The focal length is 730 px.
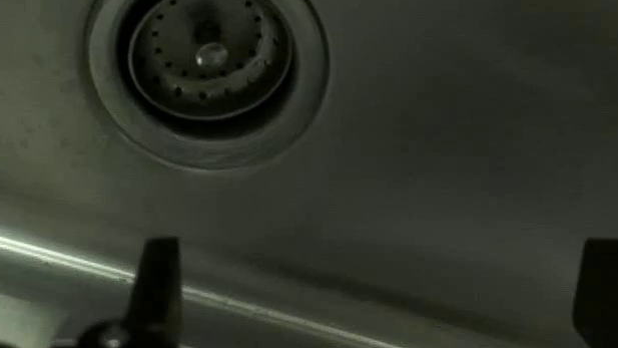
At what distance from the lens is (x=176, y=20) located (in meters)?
0.342

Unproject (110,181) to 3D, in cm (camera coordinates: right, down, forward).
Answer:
(-10.6, 0.4, 38.2)

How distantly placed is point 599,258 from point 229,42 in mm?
235

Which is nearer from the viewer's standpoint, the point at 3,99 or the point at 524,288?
the point at 3,99

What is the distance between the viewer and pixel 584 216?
0.394m

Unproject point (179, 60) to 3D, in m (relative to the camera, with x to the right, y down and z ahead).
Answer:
(-0.063, -0.055, 0.355)

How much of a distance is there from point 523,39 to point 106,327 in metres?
0.273

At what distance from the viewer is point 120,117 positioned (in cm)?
36.2

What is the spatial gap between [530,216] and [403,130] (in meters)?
0.085

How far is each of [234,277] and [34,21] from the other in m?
0.171

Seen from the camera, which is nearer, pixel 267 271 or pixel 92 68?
pixel 92 68

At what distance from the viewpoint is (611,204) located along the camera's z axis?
39.0 cm

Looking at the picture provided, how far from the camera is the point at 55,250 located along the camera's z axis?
1.249 feet

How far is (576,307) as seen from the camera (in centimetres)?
16.7

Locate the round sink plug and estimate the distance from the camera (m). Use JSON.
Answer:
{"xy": [211, 56], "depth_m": 0.357}

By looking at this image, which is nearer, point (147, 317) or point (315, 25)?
point (147, 317)

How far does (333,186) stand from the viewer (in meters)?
0.386

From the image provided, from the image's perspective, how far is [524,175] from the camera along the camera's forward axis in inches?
14.99
